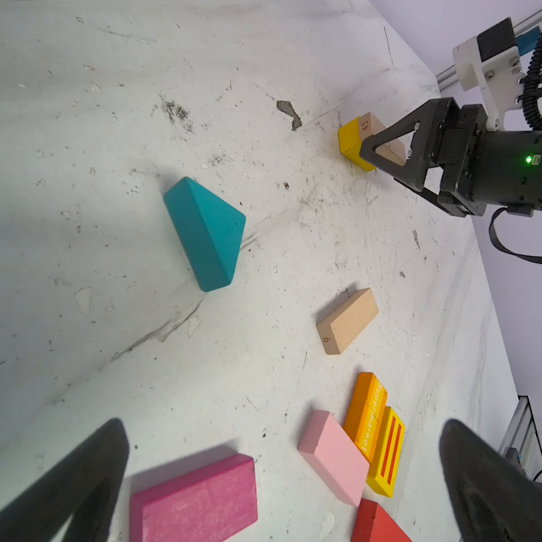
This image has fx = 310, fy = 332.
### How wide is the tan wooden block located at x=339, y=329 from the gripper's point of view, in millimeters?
30

